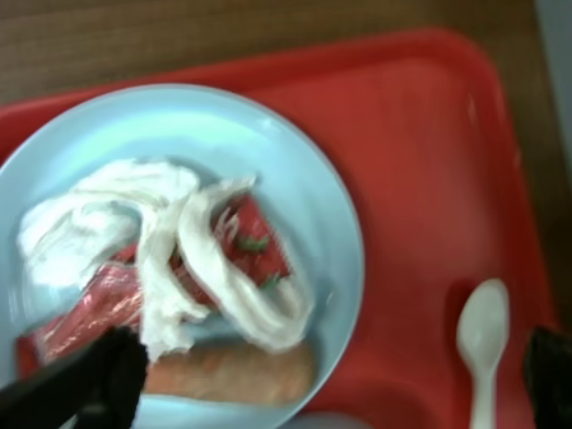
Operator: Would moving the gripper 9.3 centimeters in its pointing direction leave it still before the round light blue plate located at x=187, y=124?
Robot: Yes
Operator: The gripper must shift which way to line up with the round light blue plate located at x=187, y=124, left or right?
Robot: Left
